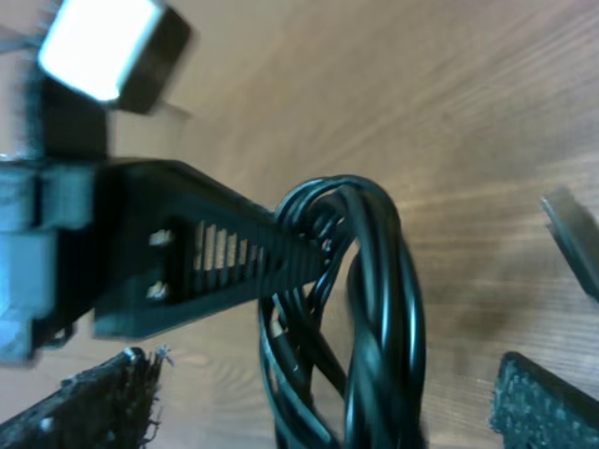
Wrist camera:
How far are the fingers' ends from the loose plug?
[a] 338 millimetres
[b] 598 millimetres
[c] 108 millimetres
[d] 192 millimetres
d

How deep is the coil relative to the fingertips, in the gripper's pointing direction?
13 millimetres

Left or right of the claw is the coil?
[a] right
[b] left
a

